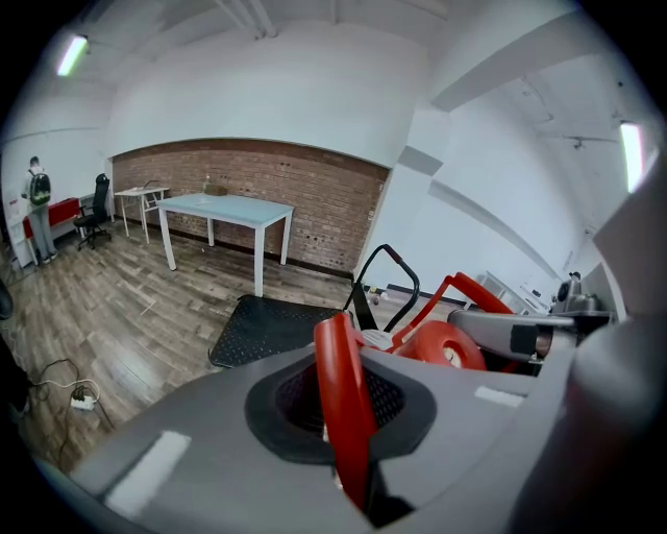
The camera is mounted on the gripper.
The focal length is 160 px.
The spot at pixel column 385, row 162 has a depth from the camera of 135 centimeters.
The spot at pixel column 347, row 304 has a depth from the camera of 118 centimeters.
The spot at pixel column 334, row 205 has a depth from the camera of 170 centimeters.
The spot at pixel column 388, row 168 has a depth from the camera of 143 centimeters.
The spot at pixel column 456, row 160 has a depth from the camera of 128 centimeters.
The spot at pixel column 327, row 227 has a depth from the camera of 182 centimeters.
